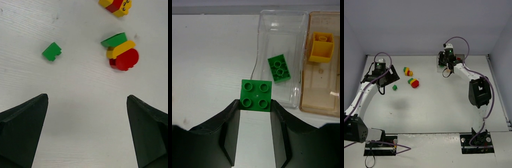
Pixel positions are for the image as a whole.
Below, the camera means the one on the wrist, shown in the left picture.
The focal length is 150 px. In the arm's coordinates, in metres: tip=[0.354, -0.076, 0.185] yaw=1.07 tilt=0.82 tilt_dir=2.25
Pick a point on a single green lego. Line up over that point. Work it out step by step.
Single green lego: at (51, 51)
Where the gripper would land: (59, 78)
Gap right in the picture ≈ -0.017 m
Gap up in the picture ≈ 0.052 m
Picture right, in the arm's axes = (cos(yaw), sin(yaw)) = (cos(1.07), sin(1.07)) = (0.480, 0.877)
Picture up, in the arm's axes = (-sin(yaw), cos(yaw)) = (-0.877, 0.480)
Move = gap right × picture right + gap up × picture up = -0.017 × (0.480, 0.877) + 0.052 × (-0.877, 0.480) = (-0.054, 0.010) m
Target = tip + move = (0.354, -0.076) + (-0.054, 0.010) = (0.300, -0.066) m
Distance to move = √((-0.054)² + 0.010²) = 0.055 m
Already lined up (within 0.02 m)? 0.055 ≥ 0.02, so no
